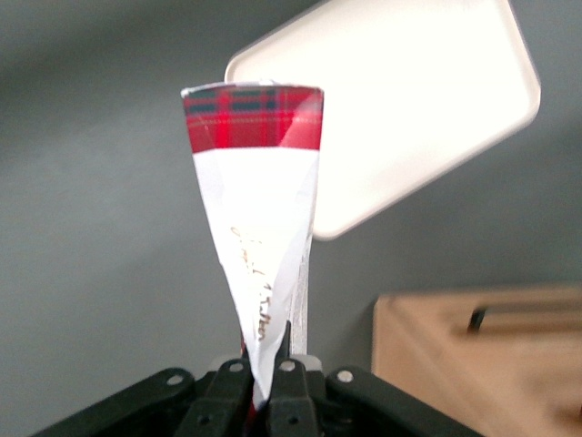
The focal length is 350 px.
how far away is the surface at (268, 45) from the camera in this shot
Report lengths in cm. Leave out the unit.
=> 44.8
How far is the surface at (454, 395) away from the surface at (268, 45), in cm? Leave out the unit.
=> 44.3
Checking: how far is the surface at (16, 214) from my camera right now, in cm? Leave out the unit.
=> 45.2
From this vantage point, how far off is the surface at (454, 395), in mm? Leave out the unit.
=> 320
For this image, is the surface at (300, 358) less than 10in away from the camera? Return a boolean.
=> true
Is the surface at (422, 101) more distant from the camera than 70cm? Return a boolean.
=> false
